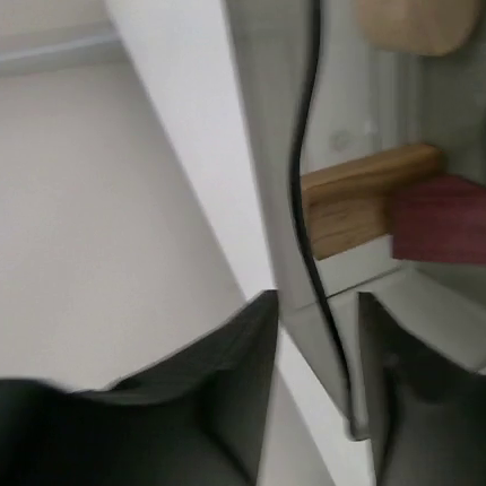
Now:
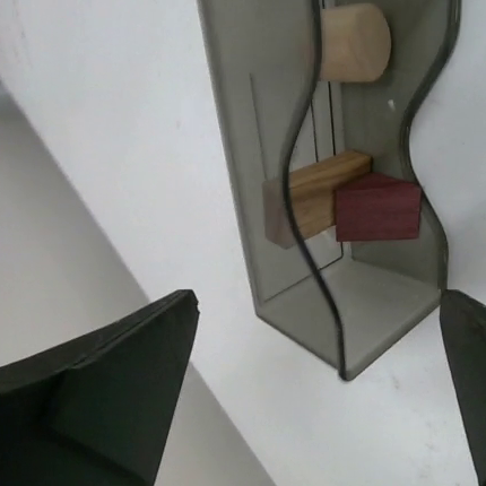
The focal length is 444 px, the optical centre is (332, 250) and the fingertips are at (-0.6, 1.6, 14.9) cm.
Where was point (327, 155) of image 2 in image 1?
[390, 144]
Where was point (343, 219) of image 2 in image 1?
[397, 230]
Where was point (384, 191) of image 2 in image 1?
[455, 201]
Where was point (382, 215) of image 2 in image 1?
[448, 230]
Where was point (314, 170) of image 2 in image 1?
[358, 164]
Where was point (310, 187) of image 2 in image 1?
[345, 185]
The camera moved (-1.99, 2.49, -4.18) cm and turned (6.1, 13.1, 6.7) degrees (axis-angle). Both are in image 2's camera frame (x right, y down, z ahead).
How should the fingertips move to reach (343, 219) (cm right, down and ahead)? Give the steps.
Match in image 1: (397, 230)
Lens distortion: small
Without the rotation = (397, 230) rotated by (-6.1, -13.1, -6.7) degrees = (295, 276)
Disparity in y = 276 - 219 = 57 px
Pixels from centre = 276 - 250 = 26 px
Depth = (focal length · move down - pixels from centre · move ahead) / disparity = (444 · 2.49 - 26 · (-4.18)) / 57 = (1105.56 - (-108.68)) / 57 = 1214.24 / 57 = 21.3 cm
Right of the camera = (x - centre x) · depth / focal length = (343 - 332) · 21.3 / 444 = 0.5 cm
Down from the camera = (y - centre y) · depth / focal length = (219 - 250) · 21.3 / 444 = -1.5 cm
Offset = (right, down, depth) - fingertips = (0.5, -1.5, 21.3) - (-0.6, 1.6, 14.9) = (1.1, -3.1, 6.4) cm
Between the fingers? no
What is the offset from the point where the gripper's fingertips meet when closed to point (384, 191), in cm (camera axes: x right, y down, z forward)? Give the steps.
Match in image 1: (455, 201)
Lens distortion: small
Without the rotation = (455, 201) rotated by (-6.1, -13.1, -6.7) degrees = (347, 242)
Disparity in y = 242 - 191 = 51 px
Pixels from centre = 242 - 250 = -8 px
Depth = (focal length · move down - pixels from centre · move ahead) / disparity = (444 · 2.49 - (-8) · (-4.18)) / 51 = (1105.56 - 33.44) / 51 = 1072.12 / 51 = 21.0 cm
Right of the camera = (x - centre x) · depth / focal length = (384 - 332) · 21.0 / 444 = 2.5 cm
Down from the camera = (y - centre y) · depth / focal length = (191 - 250) · 21.0 / 444 = -2.8 cm
Offset = (right, down, depth) - fingertips = (2.5, -2.8, 21.0) - (-0.6, 1.6, 14.9) = (3.1, -4.4, 6.1) cm
Between the fingers? no
